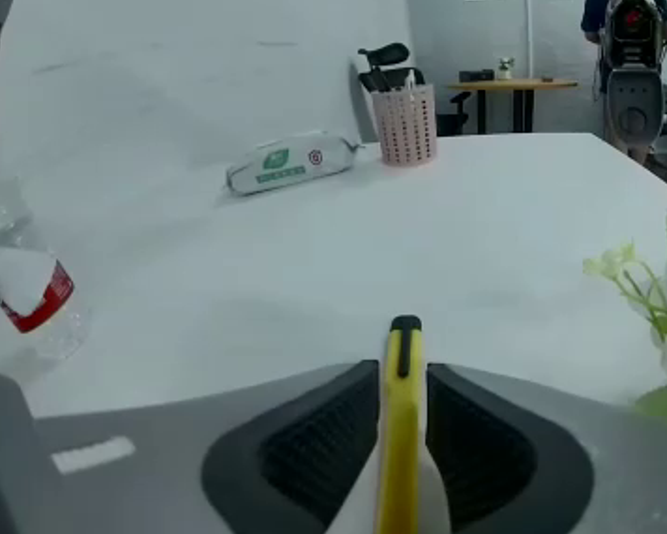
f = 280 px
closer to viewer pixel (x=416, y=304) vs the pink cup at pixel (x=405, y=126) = pixel (x=416, y=304)
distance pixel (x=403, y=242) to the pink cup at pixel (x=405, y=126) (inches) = 7.9
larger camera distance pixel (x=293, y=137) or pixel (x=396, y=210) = pixel (x=293, y=137)
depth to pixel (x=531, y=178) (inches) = 9.4
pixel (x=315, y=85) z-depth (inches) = 48.0
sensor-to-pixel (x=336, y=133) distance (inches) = 14.3
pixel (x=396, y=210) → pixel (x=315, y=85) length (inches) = 50.2
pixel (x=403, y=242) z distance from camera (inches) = 8.1
